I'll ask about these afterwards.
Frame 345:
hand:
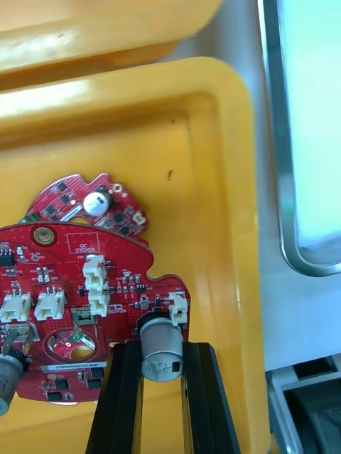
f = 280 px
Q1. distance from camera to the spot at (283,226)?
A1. 0.201 m

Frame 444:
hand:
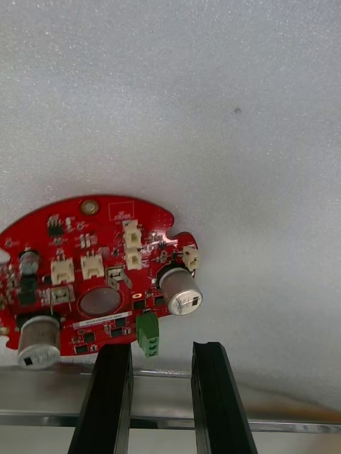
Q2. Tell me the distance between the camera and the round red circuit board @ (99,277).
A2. 0.121 m

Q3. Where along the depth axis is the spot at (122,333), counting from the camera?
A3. 0.141 m

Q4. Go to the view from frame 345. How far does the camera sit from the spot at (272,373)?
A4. 0.285 m

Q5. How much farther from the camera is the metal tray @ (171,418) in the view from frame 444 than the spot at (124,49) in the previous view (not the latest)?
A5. 0.033 m

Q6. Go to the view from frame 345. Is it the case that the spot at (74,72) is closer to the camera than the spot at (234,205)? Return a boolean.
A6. true

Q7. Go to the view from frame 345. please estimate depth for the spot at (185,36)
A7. 0.121 m

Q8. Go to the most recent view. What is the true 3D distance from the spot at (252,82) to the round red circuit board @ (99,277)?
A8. 0.100 m

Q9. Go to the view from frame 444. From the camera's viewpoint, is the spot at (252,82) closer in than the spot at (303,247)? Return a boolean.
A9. true

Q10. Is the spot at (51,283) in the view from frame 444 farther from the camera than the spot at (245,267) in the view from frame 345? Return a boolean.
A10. false

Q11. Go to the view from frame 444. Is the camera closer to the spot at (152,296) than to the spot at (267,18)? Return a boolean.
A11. false

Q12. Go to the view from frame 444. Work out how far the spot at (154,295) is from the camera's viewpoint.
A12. 0.135 m

